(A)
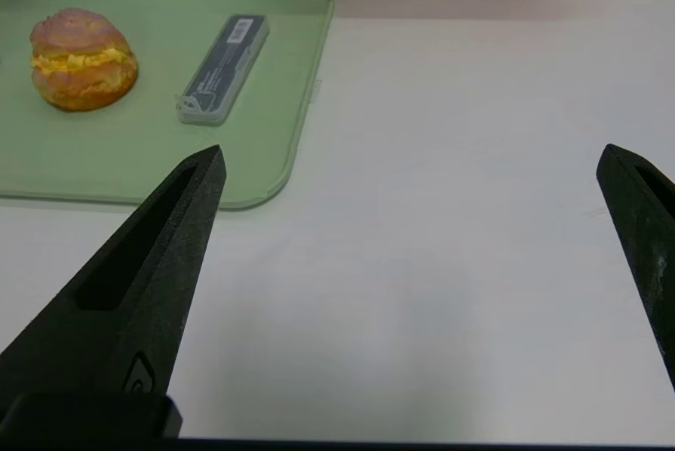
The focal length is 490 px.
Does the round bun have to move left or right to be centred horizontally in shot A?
Right
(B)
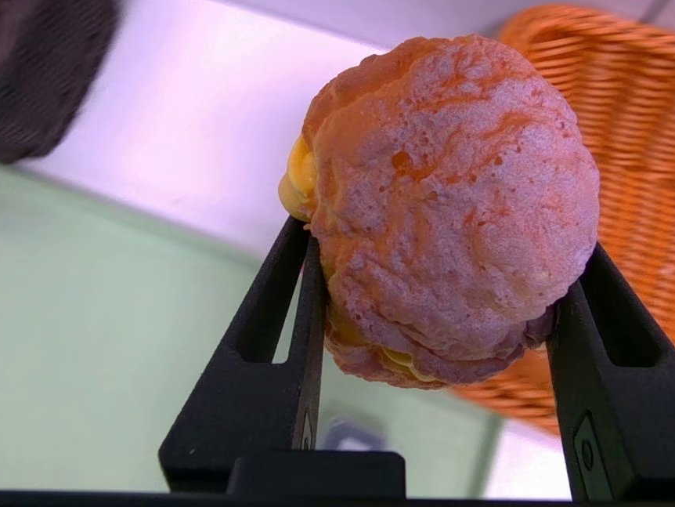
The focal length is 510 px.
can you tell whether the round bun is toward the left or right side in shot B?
Right
